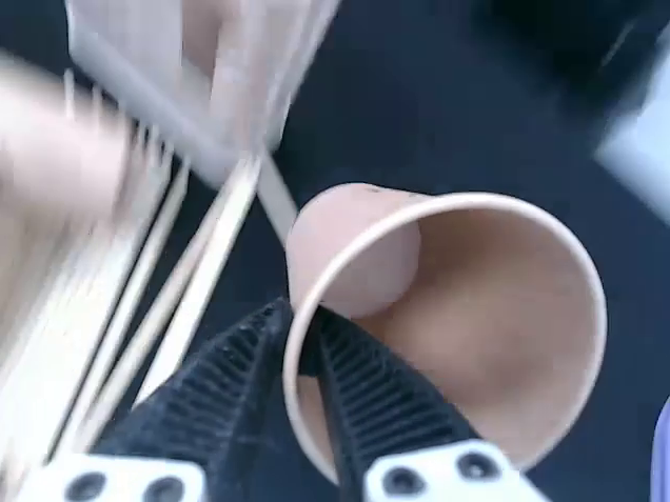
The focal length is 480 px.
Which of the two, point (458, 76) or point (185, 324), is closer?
point (185, 324)

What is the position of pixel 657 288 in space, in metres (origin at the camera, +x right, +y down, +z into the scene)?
(0.270, 0.032, 0.405)

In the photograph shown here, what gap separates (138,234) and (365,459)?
0.237 meters

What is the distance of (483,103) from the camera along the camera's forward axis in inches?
15.30

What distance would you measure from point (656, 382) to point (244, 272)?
0.335 metres

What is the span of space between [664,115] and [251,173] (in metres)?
0.713

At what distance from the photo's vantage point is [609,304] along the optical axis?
15.20 inches

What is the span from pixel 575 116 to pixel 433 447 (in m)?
0.415

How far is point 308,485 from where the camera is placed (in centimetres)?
28.2

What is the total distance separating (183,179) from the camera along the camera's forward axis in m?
0.297

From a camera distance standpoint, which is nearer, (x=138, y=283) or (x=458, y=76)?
(x=138, y=283)

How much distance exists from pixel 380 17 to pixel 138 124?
204 mm

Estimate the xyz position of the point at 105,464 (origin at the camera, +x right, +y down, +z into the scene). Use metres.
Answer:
(-0.037, 0.034, 0.077)

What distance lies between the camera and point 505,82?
402mm

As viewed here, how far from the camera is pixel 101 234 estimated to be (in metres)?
0.275

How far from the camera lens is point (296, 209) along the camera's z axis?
0.318 meters

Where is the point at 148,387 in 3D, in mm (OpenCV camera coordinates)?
(-104, 76, 267)

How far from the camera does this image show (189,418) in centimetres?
9.1

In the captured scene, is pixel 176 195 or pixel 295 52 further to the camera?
pixel 176 195

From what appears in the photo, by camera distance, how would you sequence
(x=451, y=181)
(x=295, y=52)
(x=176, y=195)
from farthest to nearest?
(x=451, y=181), (x=176, y=195), (x=295, y=52)

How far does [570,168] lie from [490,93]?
93 millimetres

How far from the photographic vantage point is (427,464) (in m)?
0.078

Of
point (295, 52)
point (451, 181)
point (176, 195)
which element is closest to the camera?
point (295, 52)
